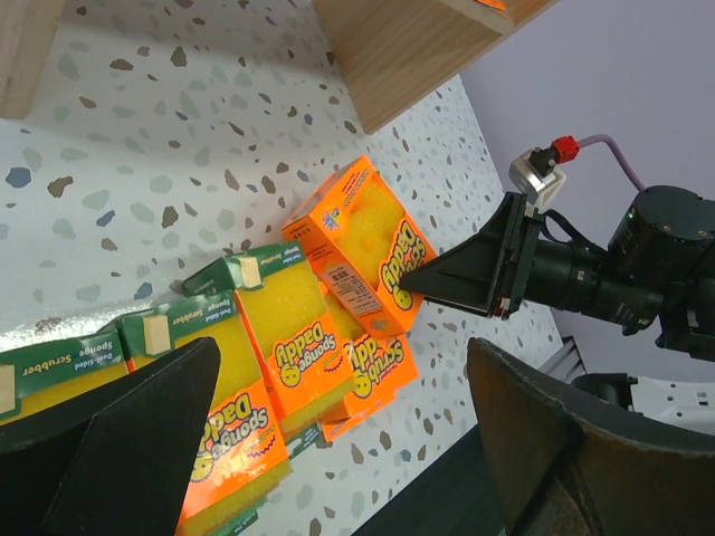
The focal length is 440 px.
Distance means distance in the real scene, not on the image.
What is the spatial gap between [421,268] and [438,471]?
9.23 inches

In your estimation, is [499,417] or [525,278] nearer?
[499,417]

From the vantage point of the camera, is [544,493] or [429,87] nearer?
[544,493]

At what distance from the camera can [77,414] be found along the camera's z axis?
0.266ft

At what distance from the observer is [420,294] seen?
37.8 centimetres

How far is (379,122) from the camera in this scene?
554 millimetres

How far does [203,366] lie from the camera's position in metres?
0.13

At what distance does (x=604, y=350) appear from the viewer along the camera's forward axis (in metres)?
0.81

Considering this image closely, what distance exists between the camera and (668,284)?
1.070 ft

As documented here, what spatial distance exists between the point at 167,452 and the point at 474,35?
0.48 m

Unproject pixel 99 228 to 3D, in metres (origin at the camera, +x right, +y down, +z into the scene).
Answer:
(-0.185, -0.030, 0.302)

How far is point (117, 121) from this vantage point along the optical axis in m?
0.33

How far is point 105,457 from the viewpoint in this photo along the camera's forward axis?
0.08 metres

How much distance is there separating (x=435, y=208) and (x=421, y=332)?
8.01 inches

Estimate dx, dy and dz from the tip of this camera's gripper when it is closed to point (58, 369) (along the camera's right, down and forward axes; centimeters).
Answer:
(-13.7, 2.2, 5.6)

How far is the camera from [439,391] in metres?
0.51

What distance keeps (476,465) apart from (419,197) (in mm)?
353

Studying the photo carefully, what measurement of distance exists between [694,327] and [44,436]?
1.310 feet

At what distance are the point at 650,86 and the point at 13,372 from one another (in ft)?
2.86

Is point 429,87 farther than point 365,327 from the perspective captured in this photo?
Yes

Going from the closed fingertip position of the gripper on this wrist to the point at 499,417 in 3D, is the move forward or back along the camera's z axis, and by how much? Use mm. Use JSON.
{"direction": "back", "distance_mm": 36}

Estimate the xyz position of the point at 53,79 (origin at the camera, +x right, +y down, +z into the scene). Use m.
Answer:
(-0.224, -0.138, 0.310)

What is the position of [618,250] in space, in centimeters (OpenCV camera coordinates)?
(19.2, -1.6, 32.7)

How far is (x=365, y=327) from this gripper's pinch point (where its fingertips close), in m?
0.24

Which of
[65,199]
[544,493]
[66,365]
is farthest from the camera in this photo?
[65,199]

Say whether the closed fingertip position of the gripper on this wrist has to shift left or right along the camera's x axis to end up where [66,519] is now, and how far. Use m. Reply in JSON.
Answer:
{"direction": "left", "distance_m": 0.041}

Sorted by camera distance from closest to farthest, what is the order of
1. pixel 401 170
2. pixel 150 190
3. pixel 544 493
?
pixel 544 493 → pixel 150 190 → pixel 401 170
